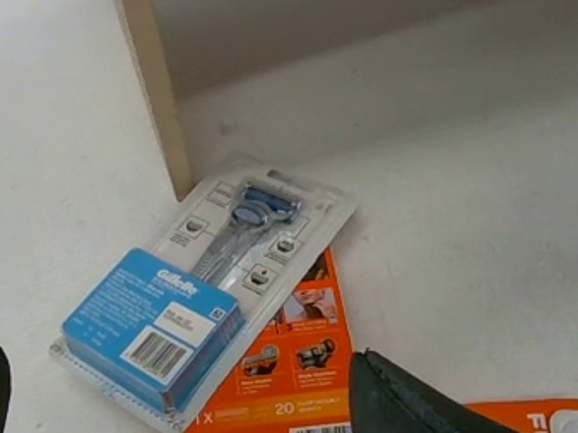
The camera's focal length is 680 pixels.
1. How far is the orange pack seen at <272, 430> in front of your fingers, counting only the direction they point?
Options: 0.082 m | 0.042 m | 0.160 m
0.082 m
2. To grab the orange pack seen at <272, 430>, do I steer left or right?
Options: right | left
right
